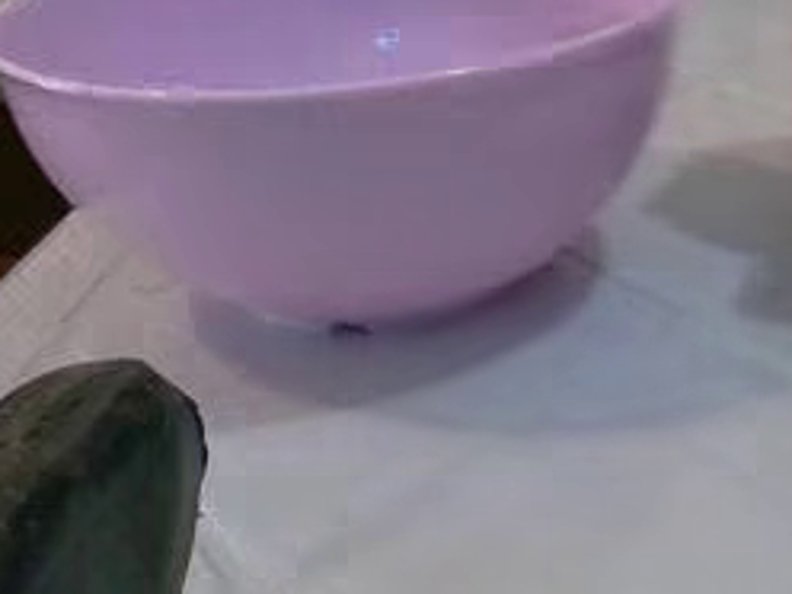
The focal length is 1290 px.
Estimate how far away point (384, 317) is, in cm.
26.7
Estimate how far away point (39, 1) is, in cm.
27.9
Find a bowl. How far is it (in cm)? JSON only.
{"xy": [343, 119], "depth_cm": 21.7}
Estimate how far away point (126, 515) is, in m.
0.083
